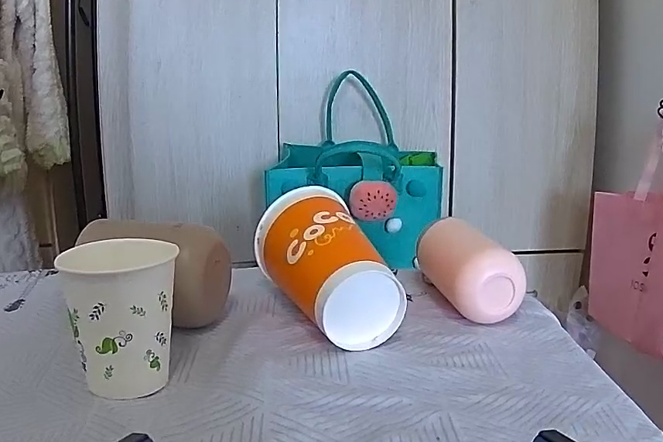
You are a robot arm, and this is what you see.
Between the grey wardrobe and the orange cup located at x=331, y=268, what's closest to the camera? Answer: the orange cup
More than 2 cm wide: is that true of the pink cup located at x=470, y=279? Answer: yes
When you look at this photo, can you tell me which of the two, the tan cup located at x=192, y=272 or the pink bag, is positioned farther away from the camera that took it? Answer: the pink bag
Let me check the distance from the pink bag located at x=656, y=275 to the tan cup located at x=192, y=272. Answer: about 79.3 cm
